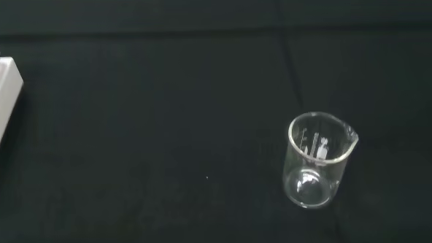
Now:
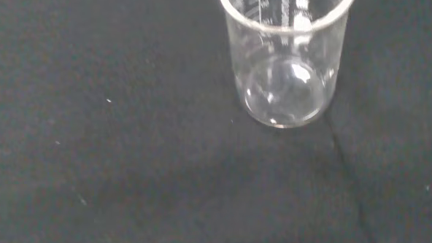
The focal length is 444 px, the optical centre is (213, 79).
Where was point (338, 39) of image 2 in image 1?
[342, 166]
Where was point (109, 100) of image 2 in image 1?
[207, 176]
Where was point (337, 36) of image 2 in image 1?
[342, 165]
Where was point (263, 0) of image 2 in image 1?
[304, 137]
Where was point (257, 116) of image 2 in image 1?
[293, 198]
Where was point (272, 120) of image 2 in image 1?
[301, 202]
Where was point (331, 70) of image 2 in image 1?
[337, 181]
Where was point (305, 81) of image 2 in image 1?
[321, 184]
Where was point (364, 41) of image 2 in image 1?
[354, 163]
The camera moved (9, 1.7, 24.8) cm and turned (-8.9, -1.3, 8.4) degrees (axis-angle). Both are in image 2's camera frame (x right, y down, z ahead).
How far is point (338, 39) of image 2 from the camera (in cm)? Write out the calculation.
Match in image 1: (342, 166)
Lens distortion: small
Without the rotation = (342, 166) rotated by (8.9, 1.3, -8.4) degrees = (357, 76)
Parallax in y = 76 - 39 = 37 px
Pixels from centre = 76 - 79 = -3 px
Depth = (focal length * move down - pixels from centre * move ahead) / parallax = (444 * 1.7 - (-3) * 24.8) / 37 = (754.8 - (-74.4)) / 37 = 829.2 / 37 = 22.4 cm
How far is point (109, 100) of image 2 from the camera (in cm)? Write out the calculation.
Match in image 1: (207, 176)
Lens distortion: small
Without the rotation = (207, 176) rotated by (8.9, 1.3, -8.4) degrees = (226, 105)
Parallax in x = 226 - 109 = 117 px
Pixels from centre = 226 - 213 = 13 px
Depth = (focal length * move right - pixels from centre * move ahead) / parallax = (444 * 9 - 13 * 24.8) / 117 = (3996 - 322.4) / 117 = 3673.6 / 117 = 31.4 cm
